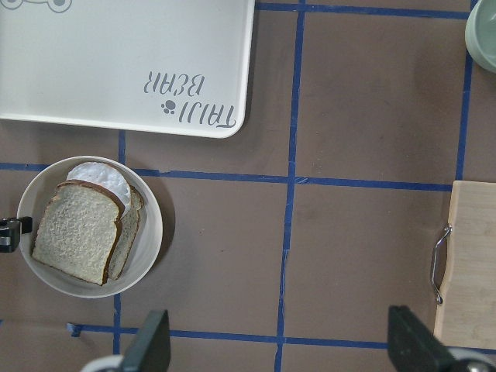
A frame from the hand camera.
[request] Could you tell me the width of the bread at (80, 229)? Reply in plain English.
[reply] The bread at (80, 229) has a width of 10.8 cm.
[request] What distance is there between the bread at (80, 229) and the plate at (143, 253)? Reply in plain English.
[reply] The bread at (80, 229) and the plate at (143, 253) sit about 9.1 cm from each other.
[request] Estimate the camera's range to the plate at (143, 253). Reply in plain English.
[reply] The plate at (143, 253) has a depth from the camera of 50.6 cm.
